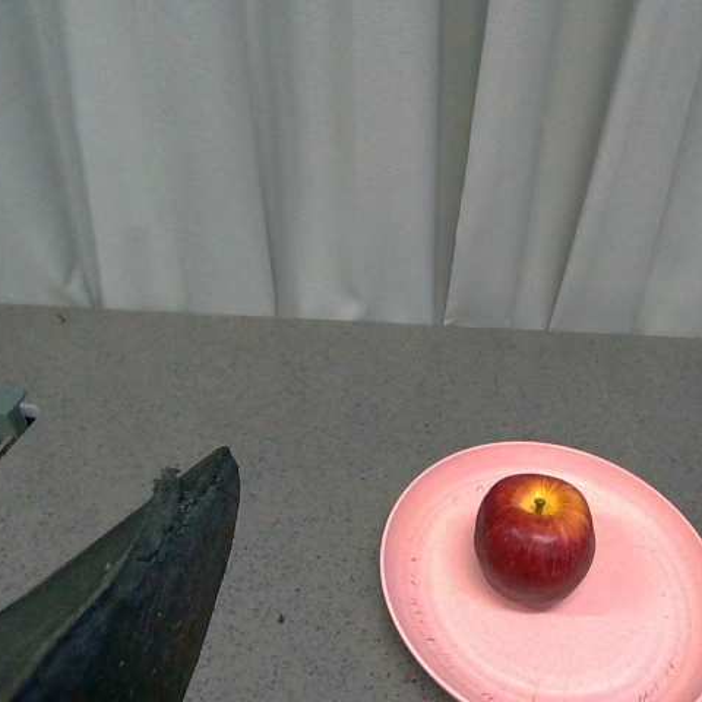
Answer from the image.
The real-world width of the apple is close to 7.4 centimeters.
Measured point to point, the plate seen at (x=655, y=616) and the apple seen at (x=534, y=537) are 11.3 centimeters apart.
